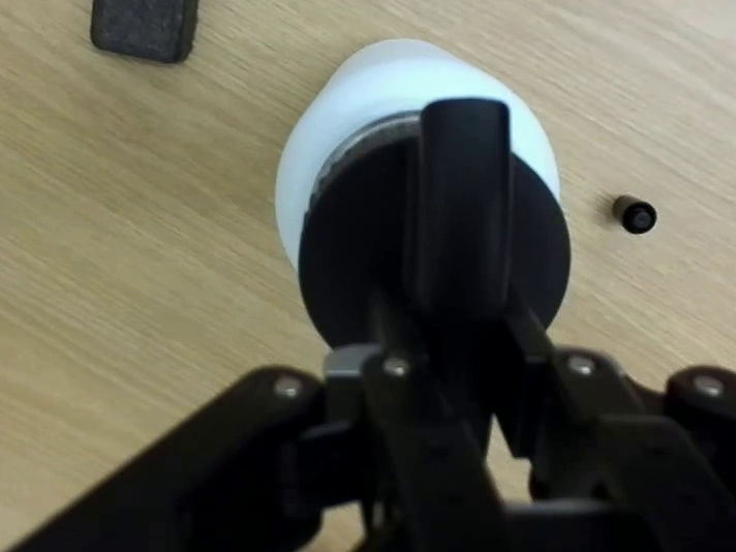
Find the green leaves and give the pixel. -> This photo doesn't show any green leaves.
If I drew a straight line from pixel (269, 71) to the small black cap located at (635, 213), how long would it be? -> 8.4 inches.
